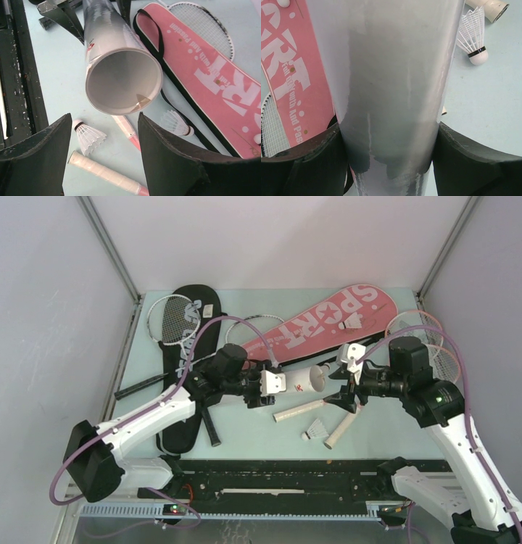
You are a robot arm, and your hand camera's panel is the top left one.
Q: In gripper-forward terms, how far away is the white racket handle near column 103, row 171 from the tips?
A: 1.2 inches more.
